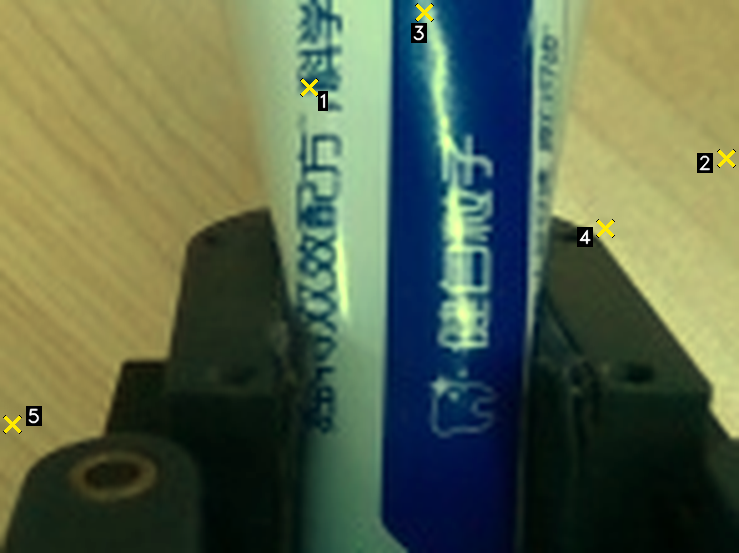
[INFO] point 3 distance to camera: 0.08 metres
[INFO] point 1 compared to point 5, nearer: point 1
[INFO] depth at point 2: 0.18 metres
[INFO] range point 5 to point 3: 0.12 metres
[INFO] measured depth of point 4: 0.18 metres
